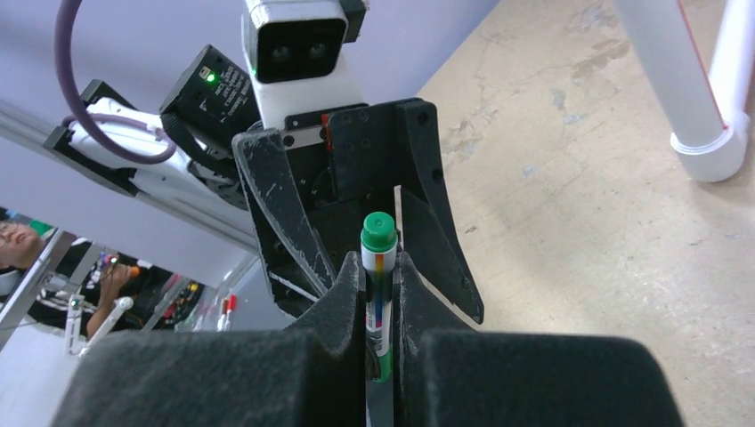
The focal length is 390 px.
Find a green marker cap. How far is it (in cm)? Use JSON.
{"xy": [378, 231], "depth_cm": 11.1}
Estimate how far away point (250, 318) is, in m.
0.75
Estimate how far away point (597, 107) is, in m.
0.39
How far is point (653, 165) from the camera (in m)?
0.32
